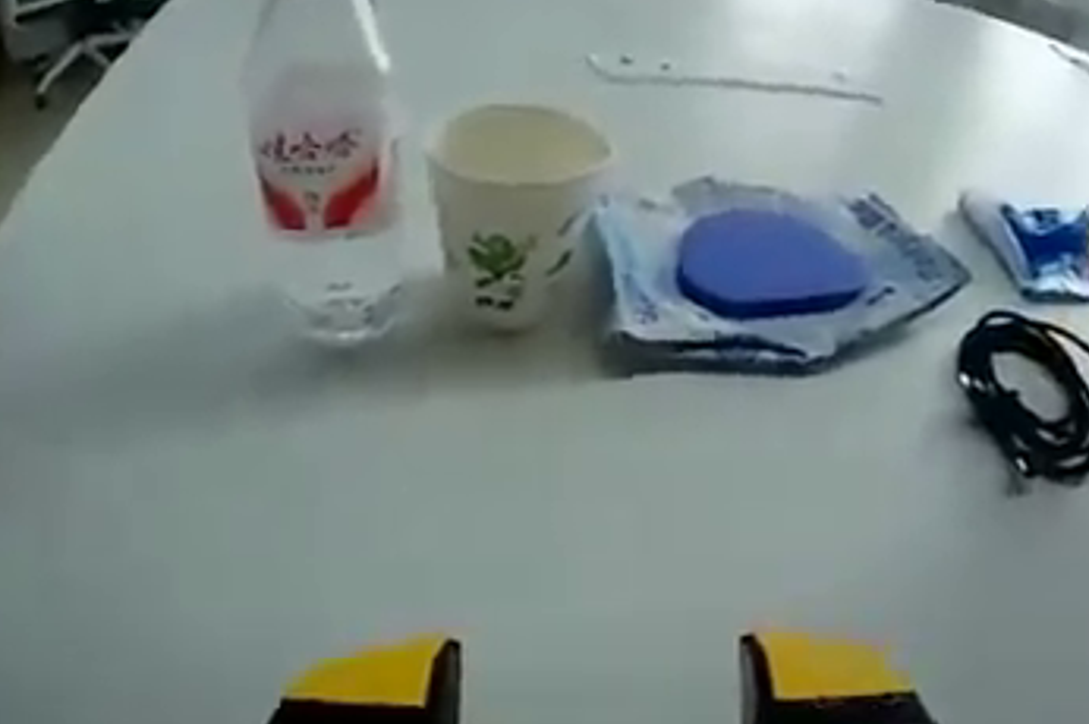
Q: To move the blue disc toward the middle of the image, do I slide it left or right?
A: left
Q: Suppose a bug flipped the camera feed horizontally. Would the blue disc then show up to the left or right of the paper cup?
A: left
